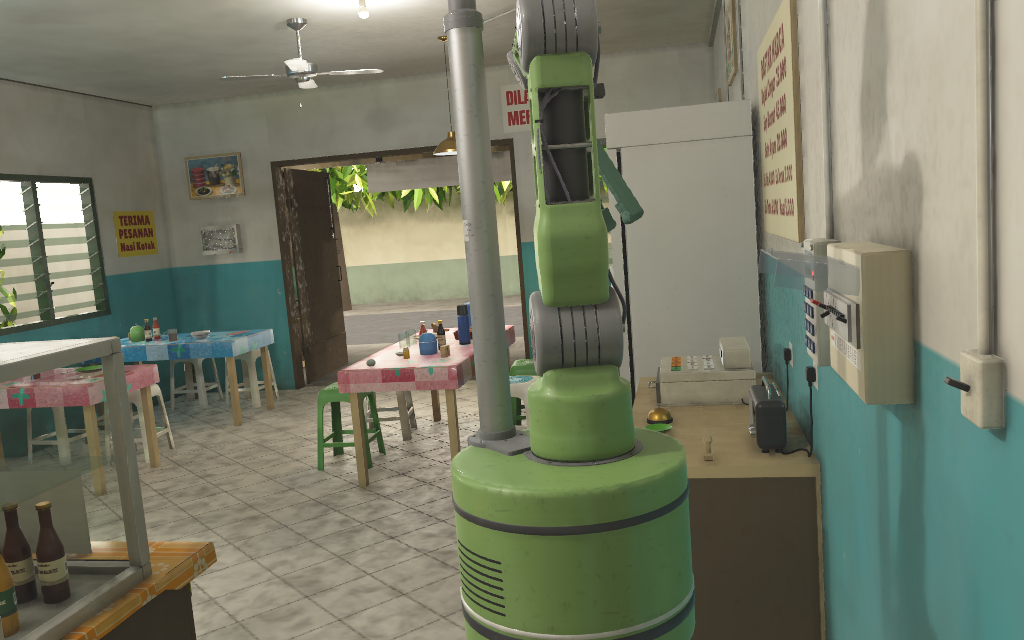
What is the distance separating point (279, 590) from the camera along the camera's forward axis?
12.051ft

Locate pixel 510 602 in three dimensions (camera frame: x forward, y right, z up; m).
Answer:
(1.103, -0.002, -0.371)

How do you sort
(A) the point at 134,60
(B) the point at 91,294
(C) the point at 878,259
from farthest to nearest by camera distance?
1. (B) the point at 91,294
2. (A) the point at 134,60
3. (C) the point at 878,259

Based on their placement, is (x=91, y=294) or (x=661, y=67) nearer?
(x=661, y=67)

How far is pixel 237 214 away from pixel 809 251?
7.259 meters

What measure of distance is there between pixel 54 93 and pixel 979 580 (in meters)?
7.731

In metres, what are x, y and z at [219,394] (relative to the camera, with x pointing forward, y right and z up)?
(8.149, -2.836, -0.722)

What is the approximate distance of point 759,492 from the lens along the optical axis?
2.347 m

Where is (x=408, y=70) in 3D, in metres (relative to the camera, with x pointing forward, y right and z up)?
(7.478, -0.921, 2.220)

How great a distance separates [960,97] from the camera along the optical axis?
40.42 inches

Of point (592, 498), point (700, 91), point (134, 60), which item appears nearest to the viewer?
point (592, 498)

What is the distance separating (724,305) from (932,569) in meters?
2.462

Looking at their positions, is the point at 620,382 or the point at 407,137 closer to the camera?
the point at 620,382

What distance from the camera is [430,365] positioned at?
4.882m

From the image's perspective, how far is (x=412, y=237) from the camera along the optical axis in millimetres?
17003

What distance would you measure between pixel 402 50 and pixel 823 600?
543.3 cm

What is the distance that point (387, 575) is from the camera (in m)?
3.742

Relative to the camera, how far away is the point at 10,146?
6.518 meters

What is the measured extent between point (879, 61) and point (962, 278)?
534 millimetres

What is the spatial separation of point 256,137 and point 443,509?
5.002 meters

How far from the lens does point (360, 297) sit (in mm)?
17394

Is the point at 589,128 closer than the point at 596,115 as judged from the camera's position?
Yes

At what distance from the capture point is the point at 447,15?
122.8 centimetres
